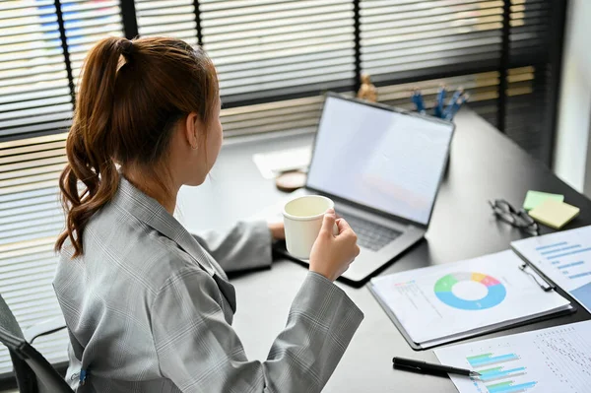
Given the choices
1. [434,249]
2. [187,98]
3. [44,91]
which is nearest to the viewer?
[187,98]

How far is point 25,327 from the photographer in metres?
2.32

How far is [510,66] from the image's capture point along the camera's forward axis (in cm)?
259

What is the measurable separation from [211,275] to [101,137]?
284 mm

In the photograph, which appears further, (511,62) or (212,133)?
(511,62)

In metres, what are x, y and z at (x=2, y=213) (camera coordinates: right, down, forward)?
(-0.88, 0.05, 2.25)

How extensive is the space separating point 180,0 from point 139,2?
4.9 inches

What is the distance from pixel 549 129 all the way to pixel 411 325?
4.96 feet

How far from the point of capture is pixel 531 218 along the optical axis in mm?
1764

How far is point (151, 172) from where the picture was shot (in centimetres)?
124

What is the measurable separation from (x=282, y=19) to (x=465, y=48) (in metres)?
0.64

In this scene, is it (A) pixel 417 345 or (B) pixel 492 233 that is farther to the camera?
(B) pixel 492 233

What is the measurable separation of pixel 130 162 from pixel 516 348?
0.76 m

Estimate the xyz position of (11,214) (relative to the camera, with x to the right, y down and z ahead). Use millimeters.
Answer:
(-851, 53, 2256)

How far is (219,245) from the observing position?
66.3 inches

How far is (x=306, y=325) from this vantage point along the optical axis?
1224 millimetres

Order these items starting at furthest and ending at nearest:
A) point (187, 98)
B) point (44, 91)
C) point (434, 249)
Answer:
1. point (44, 91)
2. point (434, 249)
3. point (187, 98)

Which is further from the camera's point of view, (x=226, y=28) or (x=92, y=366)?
(x=226, y=28)

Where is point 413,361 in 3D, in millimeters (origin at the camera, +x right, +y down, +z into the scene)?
(210, 295, 1341)

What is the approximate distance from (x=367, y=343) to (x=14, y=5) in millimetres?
1424

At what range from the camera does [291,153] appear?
222 centimetres

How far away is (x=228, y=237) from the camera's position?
170 cm

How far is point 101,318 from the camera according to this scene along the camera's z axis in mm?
1191
